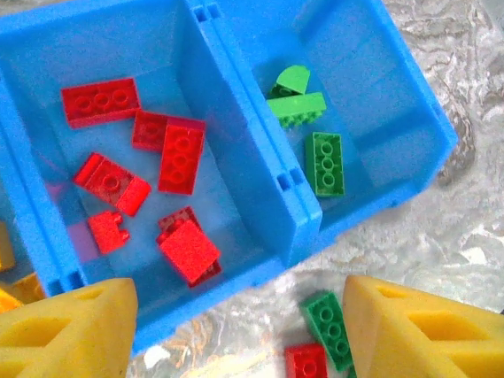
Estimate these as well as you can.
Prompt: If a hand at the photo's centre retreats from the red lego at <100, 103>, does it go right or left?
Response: Right

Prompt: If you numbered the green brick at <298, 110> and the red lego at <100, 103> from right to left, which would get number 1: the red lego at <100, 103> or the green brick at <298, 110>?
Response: The green brick

